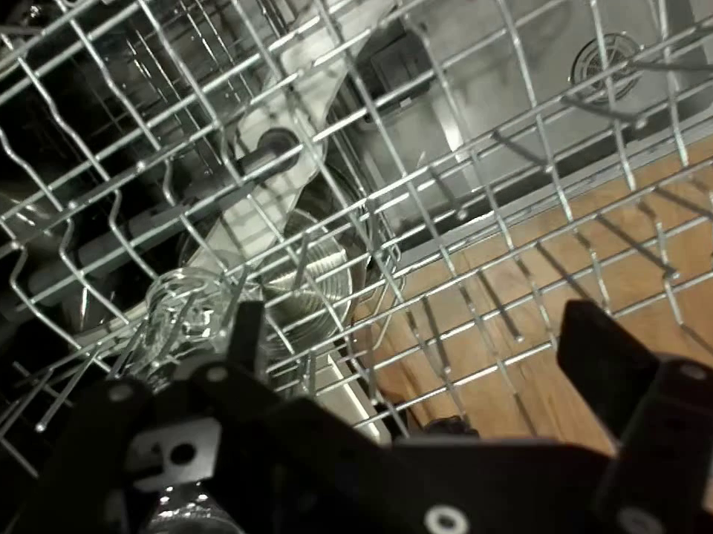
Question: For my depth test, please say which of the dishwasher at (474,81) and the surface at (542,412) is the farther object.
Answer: The surface at (542,412)

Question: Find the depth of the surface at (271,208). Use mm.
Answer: About 379 millimetres

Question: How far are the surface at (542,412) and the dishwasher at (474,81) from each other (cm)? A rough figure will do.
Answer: About 74 centimetres

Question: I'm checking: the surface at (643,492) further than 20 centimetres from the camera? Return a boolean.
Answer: False

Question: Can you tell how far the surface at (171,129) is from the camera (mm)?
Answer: About 696 millimetres

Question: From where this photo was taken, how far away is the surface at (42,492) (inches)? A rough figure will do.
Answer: About 3 inches

